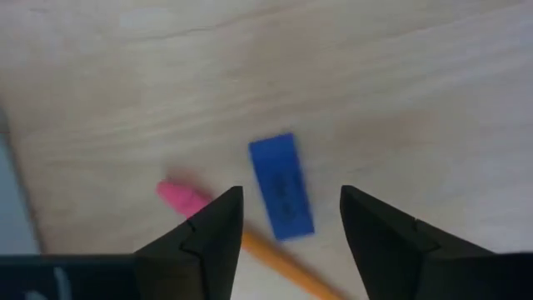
Q: Estimate the small blue rectangular eraser's real width, not how big it looks in the image. (Unit: cm) Answer in JSON.
A: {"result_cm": 2}
